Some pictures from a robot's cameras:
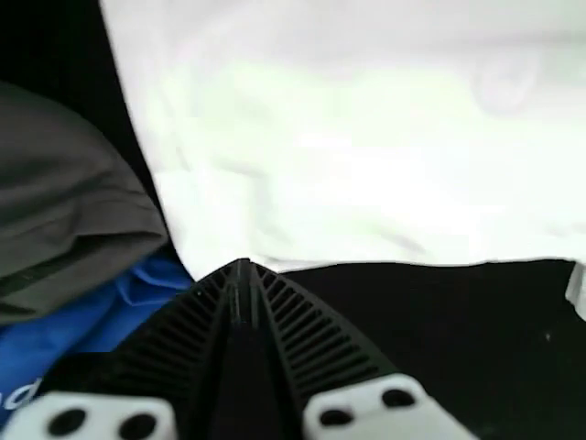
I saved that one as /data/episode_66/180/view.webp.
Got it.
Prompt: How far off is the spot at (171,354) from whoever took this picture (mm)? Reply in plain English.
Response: The spot at (171,354) appears at a camera distance of 88 millimeters.

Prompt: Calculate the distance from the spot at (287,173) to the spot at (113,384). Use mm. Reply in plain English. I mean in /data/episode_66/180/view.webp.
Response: The estimated distance from the spot at (113,384) to the spot at (287,173) is 132 millimeters.

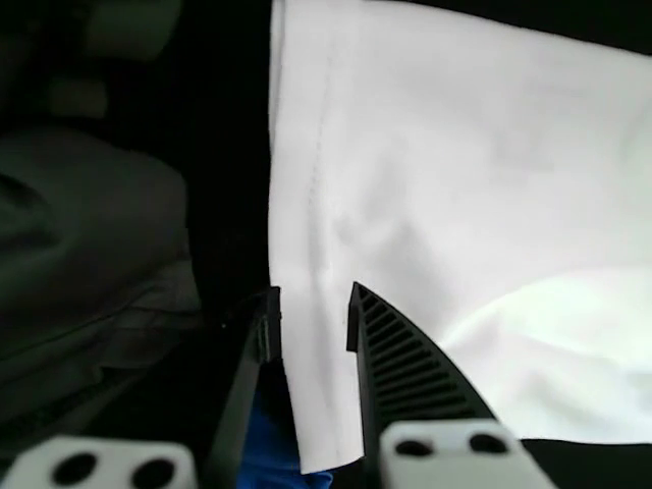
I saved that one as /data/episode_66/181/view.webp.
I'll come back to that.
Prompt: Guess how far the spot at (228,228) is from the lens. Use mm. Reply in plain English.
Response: Measured from the camera, the spot at (228,228) is 143 millimeters away.

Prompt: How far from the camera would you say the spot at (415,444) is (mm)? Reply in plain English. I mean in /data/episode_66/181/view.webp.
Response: The camera's distance to the spot at (415,444) comes out to 76 millimeters.

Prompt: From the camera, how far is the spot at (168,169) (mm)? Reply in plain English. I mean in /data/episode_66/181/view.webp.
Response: Judging by eye, the spot at (168,169) is 136 millimeters from the camera.

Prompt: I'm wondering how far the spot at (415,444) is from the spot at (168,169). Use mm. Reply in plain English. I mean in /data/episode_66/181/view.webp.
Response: The distance of the spot at (168,169) from the spot at (415,444) is about 100 millimeters.

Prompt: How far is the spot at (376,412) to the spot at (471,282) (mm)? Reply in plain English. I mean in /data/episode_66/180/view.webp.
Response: A string stretched from the spot at (376,412) to the spot at (471,282) would measure 171 millimeters.

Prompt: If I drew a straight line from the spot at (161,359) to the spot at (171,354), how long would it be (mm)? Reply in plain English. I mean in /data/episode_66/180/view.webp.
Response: The distance of the spot at (161,359) from the spot at (171,354) is about 2 millimeters.

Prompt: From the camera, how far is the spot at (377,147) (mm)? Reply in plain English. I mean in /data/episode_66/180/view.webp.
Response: The camera's distance to the spot at (377,147) comes out to 192 millimeters.

